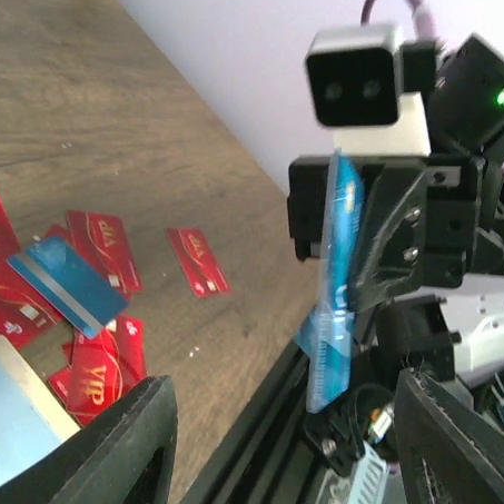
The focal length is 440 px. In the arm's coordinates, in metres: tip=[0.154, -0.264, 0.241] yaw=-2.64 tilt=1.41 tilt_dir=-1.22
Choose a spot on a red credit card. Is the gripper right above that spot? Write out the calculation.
Red credit card: pixel (206, 278)
Spot straight below the gripper: below the picture
Error right in the picture ~ 0.093 m
Error up in the picture ~ 0.291 m
Picture right, in the arm's axes = (cos(yaw), sin(yaw)) = (cos(-2.64), sin(-2.64)) = (-0.877, -0.481)
Picture up, in the arm's axes = (-sin(yaw), cos(yaw)) = (0.481, -0.877)
Move = error right * picture right + error up * picture up = 0.093 * (-0.877, -0.481) + 0.291 * (0.481, -0.877) = (0.058, -0.300) m
New position = tip + move = (0.154, -0.264) + (0.058, -0.300) = (0.212, -0.564) m
Distance to move = sqrt(0.058**2 + (-0.300)**2) = 0.306 m
Lined up (within 0.02 m)? 0.306 >= 0.02, so no
